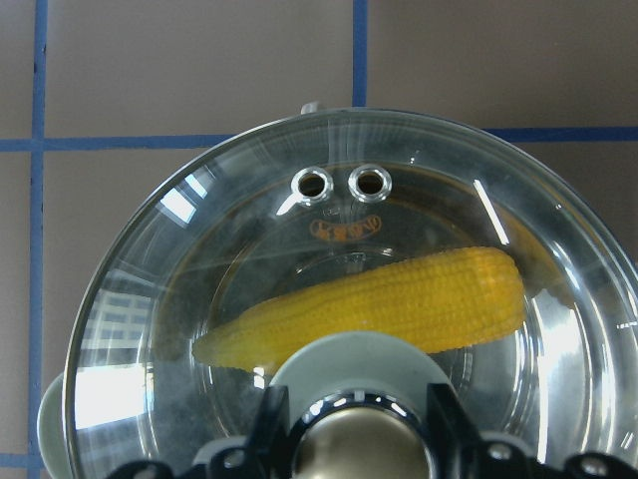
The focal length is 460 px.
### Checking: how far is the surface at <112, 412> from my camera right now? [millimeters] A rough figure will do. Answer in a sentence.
The estimated depth of the surface at <112, 412> from the camera is 203 mm.

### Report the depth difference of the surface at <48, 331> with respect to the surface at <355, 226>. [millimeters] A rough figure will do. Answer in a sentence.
From the camera, the surface at <48, 331> is more distant than the surface at <355, 226> by 78 mm.

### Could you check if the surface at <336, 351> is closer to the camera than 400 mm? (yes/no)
Yes.

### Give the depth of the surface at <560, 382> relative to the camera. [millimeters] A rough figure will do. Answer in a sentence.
Relative to the camera, the surface at <560, 382> sits at a depth of 219 mm.

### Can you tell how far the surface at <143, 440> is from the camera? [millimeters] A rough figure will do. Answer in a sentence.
The camera's distance to the surface at <143, 440> comes out to 213 mm.

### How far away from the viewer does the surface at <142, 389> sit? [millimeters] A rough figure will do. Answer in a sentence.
As far as I can tell, the surface at <142, 389> is 216 mm from the camera.

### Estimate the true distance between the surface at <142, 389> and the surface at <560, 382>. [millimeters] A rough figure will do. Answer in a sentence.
Measured in 3D, the distance from the surface at <142, 389> to the surface at <560, 382> is 198 mm.

